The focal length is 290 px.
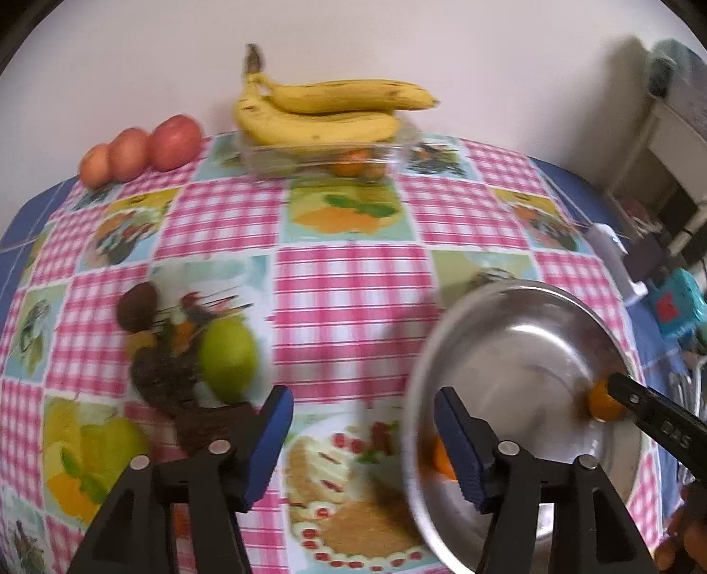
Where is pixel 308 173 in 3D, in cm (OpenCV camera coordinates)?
(-4.7, -11.9, 28.5)

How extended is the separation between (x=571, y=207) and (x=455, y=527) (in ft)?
1.46

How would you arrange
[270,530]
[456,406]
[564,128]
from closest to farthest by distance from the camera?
[456,406] < [270,530] < [564,128]

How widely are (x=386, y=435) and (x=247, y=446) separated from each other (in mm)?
116

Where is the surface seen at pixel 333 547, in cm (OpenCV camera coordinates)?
(-1.3, 15.4, 12.0)

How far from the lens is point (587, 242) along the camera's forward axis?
28.8 cm

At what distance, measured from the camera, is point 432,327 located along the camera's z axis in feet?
0.68

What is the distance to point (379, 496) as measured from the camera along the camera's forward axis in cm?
14.2

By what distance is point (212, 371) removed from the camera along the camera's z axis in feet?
0.49

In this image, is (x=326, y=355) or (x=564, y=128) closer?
(x=326, y=355)

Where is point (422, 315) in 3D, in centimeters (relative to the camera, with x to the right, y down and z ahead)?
(5.1, 2.1, 21.1)

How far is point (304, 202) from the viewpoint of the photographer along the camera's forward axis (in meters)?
0.27

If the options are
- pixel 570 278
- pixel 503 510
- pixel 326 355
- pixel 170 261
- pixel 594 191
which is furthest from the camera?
pixel 594 191

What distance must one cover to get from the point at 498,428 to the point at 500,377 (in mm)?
39

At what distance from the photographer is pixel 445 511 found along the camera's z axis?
0.13 m

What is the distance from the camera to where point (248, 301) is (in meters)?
0.21

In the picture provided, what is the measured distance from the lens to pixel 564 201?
1.147ft

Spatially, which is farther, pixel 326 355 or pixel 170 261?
pixel 170 261

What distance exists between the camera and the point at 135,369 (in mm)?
143

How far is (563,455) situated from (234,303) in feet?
0.94

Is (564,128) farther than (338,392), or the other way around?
(564,128)

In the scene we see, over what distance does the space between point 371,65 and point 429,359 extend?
376 millimetres

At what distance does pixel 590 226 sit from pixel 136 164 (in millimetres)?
645
